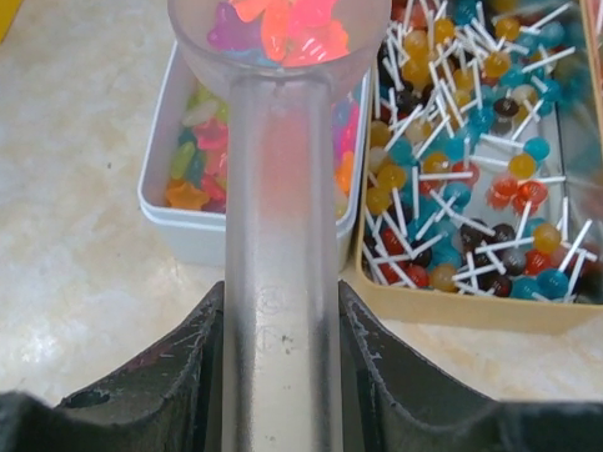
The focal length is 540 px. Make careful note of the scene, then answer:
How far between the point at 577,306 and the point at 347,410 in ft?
0.56

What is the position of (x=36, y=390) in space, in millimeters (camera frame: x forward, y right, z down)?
(270, -133, 82)

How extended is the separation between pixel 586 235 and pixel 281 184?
20.5cm

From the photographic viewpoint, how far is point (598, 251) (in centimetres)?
25.6

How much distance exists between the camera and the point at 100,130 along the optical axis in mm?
330

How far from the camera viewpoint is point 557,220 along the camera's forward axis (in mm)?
288

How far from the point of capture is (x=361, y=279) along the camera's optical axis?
9.26 inches

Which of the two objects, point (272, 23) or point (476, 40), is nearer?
point (272, 23)

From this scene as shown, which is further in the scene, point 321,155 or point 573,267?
point 573,267

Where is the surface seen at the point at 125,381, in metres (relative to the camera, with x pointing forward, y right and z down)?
(0.083, -0.027, 0.024)

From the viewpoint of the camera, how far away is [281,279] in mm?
112

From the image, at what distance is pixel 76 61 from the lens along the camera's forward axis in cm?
35.2

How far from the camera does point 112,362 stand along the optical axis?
27.3 centimetres

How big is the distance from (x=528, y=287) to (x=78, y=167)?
0.849 feet

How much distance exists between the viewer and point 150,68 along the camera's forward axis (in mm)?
348

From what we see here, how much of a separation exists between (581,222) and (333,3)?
204 mm

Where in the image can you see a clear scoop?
[277, 166]

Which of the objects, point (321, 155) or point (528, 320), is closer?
point (321, 155)
